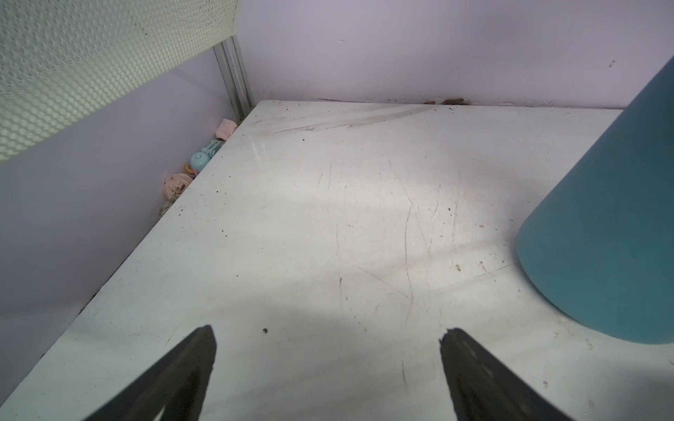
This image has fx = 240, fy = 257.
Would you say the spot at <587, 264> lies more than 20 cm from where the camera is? no
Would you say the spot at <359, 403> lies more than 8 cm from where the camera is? yes
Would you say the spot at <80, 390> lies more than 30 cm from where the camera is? no
